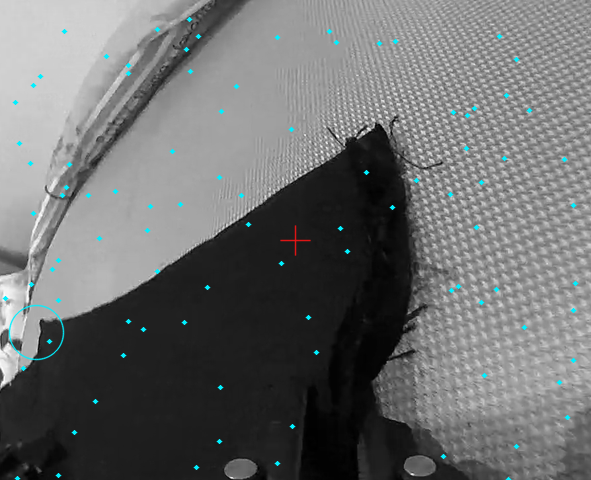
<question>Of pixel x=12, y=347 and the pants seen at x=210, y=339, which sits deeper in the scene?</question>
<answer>Pixel x=12, y=347</answer>
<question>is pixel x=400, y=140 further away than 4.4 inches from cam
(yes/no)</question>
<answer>Yes</answer>
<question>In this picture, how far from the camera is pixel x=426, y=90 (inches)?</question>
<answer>5.6 inches</answer>
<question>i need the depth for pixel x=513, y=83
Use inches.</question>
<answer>4.6 inches</answer>
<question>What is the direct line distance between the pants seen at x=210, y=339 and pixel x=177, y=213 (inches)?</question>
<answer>4.6 inches</answer>
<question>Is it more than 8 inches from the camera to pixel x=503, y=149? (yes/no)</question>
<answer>No</answer>
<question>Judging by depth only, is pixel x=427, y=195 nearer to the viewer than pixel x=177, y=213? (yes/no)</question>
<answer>Yes</answer>
